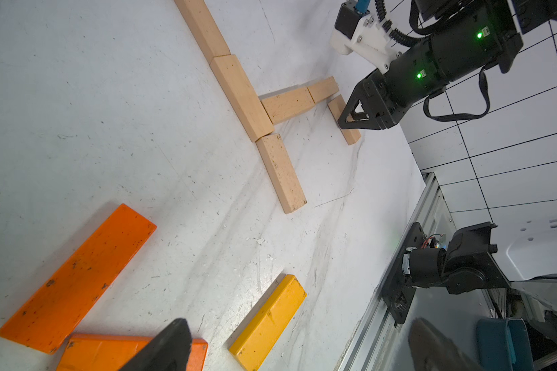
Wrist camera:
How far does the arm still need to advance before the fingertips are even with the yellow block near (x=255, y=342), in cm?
6.9 cm
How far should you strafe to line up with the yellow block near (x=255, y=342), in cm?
Left 3.6 cm
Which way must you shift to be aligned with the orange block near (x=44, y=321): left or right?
Left
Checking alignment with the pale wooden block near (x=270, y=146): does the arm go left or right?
Left
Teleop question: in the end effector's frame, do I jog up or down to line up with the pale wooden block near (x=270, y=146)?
Up
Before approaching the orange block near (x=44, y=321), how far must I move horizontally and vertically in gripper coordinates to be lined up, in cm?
Left 14.7 cm, then down 3.2 cm
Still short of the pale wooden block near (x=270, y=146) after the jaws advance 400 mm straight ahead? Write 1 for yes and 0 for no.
0
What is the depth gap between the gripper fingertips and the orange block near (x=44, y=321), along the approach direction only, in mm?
27 mm
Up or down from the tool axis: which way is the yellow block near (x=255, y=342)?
Down
